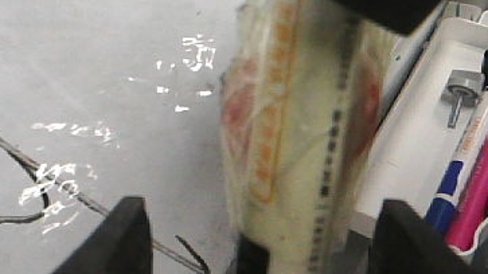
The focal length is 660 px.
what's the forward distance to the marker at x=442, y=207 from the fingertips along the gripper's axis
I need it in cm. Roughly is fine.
26 centimetres.
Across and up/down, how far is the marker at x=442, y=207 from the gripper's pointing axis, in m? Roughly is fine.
Right by 0.12 metres, down by 0.17 metres.
